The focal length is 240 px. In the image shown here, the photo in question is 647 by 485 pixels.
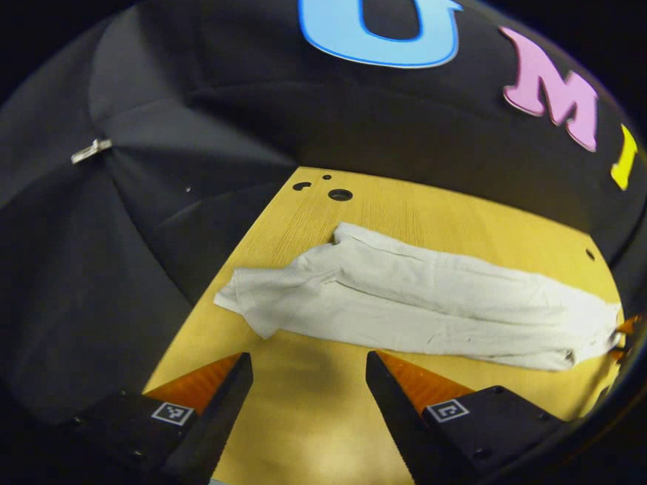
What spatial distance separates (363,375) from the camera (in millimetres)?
220

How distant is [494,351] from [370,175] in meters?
0.568

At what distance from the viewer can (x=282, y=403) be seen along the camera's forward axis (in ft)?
0.623

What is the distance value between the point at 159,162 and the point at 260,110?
0.303 meters

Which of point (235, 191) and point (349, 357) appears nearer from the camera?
point (349, 357)

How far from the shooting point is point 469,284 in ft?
1.059

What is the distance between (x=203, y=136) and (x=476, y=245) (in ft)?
2.247

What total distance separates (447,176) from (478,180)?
0.091 meters

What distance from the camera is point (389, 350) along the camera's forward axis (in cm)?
24.7

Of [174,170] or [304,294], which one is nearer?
[304,294]

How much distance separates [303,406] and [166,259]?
632 mm

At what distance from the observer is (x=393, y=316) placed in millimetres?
279

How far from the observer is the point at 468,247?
0.407m

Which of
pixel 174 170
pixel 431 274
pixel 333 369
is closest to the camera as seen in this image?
pixel 333 369

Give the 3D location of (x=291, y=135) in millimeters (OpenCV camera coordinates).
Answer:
(-75, -299, 524)

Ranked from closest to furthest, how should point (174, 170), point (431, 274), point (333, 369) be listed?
point (333, 369)
point (431, 274)
point (174, 170)

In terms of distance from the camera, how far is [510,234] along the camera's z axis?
449 millimetres

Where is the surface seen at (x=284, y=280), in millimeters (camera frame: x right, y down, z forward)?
(-50, 56, 300)

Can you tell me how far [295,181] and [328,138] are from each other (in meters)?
0.155

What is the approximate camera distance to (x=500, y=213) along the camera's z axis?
1.710 ft

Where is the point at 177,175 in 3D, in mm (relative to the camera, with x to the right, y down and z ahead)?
(-387, -210, 527)

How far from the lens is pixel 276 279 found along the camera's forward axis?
11.80 inches

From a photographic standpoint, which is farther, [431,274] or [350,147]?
[350,147]
